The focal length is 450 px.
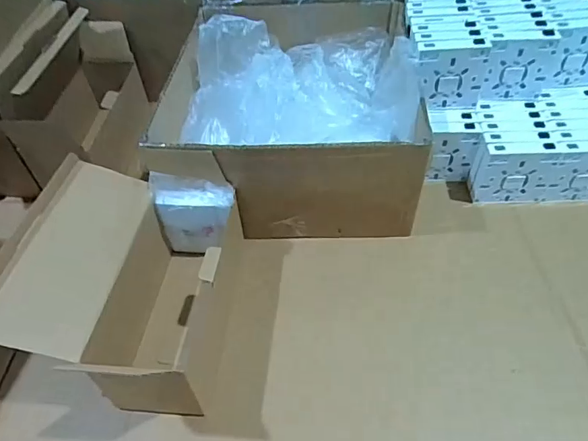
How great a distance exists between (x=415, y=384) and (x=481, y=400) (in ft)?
0.203

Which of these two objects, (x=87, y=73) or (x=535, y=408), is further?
(x=87, y=73)

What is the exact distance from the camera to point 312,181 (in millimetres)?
498

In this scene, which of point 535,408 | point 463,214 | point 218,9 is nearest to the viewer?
point 535,408

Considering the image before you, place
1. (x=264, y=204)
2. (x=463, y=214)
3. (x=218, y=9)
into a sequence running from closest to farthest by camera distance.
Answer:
1. (x=264, y=204)
2. (x=463, y=214)
3. (x=218, y=9)

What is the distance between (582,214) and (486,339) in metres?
0.244

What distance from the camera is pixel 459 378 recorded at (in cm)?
43.6

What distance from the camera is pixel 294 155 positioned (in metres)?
0.469

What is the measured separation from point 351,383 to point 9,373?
0.356m

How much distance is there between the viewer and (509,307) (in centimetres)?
49.7

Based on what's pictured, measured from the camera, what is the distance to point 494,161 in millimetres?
547

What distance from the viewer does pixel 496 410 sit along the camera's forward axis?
16.44 inches

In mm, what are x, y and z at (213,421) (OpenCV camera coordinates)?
(-77, 190, 427)

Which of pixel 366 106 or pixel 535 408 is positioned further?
pixel 366 106

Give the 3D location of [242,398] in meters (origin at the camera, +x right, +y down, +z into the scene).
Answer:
(-0.050, 0.175, 0.440)

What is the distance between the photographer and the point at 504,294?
20.11 inches

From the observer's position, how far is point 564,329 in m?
0.468

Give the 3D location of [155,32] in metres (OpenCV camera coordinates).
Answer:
(-0.216, -0.294, 0.703)

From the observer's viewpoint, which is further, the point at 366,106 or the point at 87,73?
the point at 87,73

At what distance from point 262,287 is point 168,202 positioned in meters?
0.144

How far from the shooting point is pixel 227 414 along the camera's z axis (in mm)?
431

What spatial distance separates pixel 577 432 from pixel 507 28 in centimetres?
45.4

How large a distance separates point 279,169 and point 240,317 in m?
0.167
